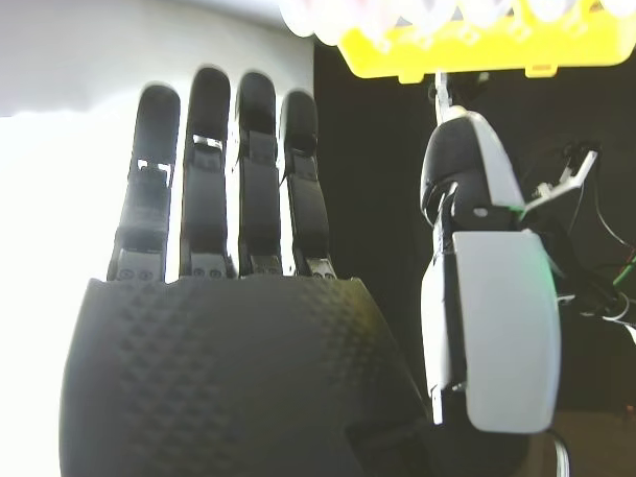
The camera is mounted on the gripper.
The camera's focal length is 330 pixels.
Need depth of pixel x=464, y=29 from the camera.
30 centimetres
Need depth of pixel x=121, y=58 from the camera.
36 centimetres
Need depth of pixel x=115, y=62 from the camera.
35 centimetres
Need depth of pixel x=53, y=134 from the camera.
32 centimetres
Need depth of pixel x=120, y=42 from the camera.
36 centimetres
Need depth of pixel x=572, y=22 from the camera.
27 centimetres
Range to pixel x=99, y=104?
35 centimetres
